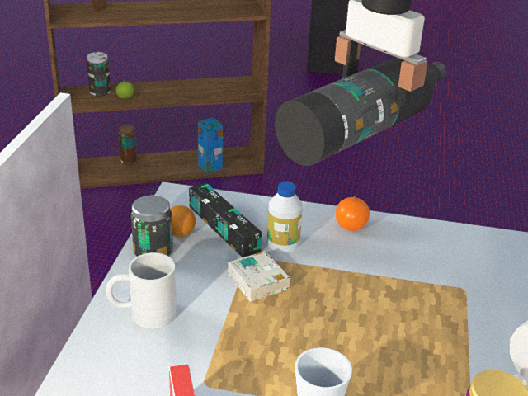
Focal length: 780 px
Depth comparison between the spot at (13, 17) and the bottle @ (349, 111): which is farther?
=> the spot at (13, 17)
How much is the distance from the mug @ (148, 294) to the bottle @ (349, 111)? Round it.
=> 41 centimeters
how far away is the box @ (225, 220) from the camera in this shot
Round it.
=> 136 centimeters
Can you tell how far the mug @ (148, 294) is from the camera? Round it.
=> 115 centimeters
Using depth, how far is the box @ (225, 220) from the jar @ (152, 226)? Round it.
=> 14 centimeters
